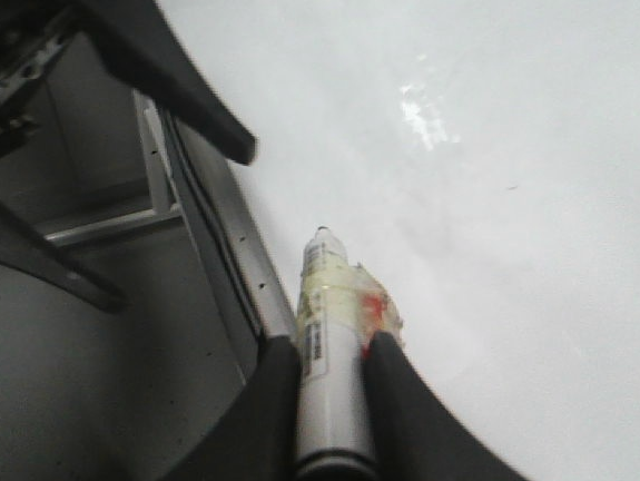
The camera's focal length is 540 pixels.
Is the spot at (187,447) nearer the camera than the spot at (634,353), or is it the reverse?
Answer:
the spot at (634,353)
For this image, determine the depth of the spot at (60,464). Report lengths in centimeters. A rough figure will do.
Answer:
107 centimeters
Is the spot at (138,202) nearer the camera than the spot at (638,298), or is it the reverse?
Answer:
the spot at (638,298)
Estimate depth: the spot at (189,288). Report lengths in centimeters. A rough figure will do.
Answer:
130 centimeters
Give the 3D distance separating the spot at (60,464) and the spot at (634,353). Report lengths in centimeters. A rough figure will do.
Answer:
113 centimeters
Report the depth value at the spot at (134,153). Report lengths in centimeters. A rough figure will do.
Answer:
118 centimeters
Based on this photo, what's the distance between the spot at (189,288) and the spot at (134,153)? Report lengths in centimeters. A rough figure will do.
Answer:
34 centimeters
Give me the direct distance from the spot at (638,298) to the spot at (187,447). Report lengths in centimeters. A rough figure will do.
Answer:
106 centimeters
